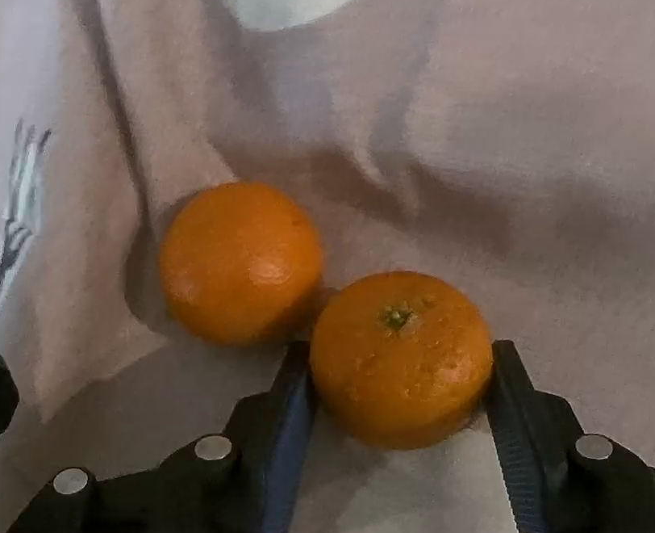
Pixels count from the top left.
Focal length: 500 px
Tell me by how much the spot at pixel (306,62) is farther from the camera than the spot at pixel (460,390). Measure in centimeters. roughly 3.3 cm
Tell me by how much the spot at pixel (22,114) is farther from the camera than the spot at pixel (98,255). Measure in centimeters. roughly 2.4 cm
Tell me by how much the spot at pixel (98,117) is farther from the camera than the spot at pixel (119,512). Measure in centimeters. roughly 6.3 cm
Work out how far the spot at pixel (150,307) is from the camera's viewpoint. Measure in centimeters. roughly 15.2 cm
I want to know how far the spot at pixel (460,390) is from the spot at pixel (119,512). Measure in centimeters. roughly 6.8 cm
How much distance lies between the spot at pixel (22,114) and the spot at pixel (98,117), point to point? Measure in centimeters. roughly 5.5 cm
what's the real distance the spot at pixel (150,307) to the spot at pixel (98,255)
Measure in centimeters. roughly 2.6 cm
